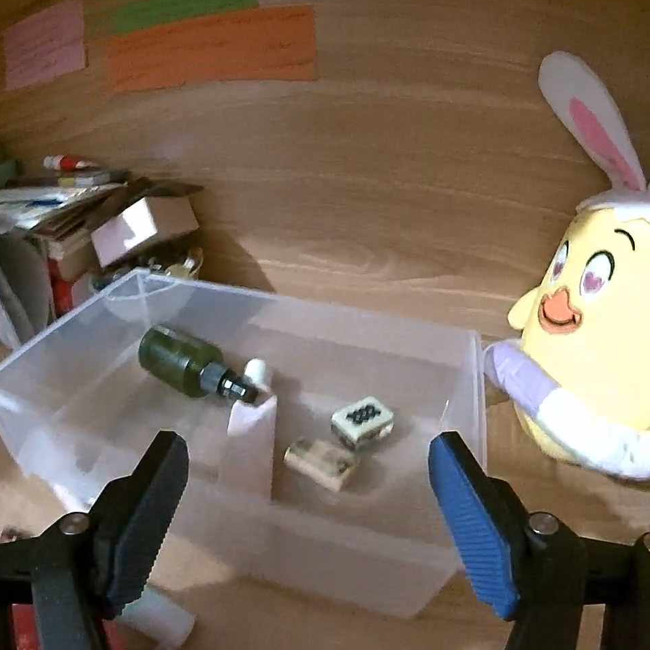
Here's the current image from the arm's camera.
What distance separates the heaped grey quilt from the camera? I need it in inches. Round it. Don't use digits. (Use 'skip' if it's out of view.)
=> skip
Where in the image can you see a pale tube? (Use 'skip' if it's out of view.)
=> (254, 440)
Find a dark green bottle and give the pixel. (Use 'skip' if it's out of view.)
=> (176, 359)
